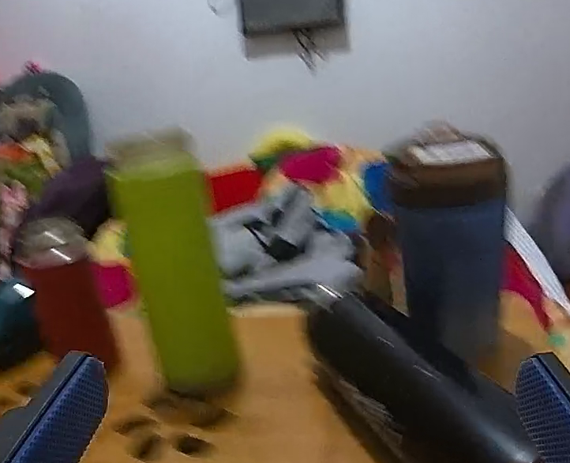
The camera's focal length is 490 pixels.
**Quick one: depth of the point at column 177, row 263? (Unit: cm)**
The depth of the point at column 177, row 263 is 30.7cm.

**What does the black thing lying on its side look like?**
A black bottle

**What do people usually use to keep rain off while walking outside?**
An umbrella

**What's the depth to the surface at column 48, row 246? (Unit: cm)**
Measured from the camera, the surface at column 48, row 246 is 33.0cm away.

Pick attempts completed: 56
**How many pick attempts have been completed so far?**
56 pick attempts

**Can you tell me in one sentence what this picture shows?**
A blurry view of several bottle-like containers on a wooden-looking surface, with a colourful pile of fabric behind them and a pale wall at the back.

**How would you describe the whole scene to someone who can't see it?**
Several bottle-like containers, including green, dark red and blue ones, stand on a tan surface with dark paw-like marks, and a black one lies on its side. Behind them is a jumble of colourful cloth and grey fabric against a plain pale wall. A dark box-like device with dangling wires is mounted on the wall, and the gripper's textured fingertips show at the bottom corners.

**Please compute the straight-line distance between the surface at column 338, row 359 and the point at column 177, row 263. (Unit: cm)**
The point at column 177, row 263 lies at a distance from the surface at column 338, row 359 of about 11.7cm.

